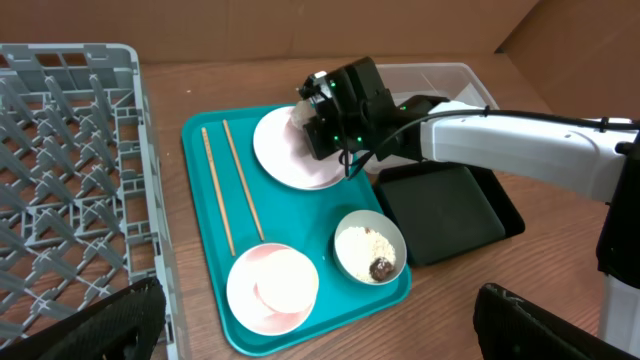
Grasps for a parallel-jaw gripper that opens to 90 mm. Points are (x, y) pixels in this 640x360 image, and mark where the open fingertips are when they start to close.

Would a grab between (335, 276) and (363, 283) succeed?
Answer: No

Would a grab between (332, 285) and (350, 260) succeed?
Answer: Yes

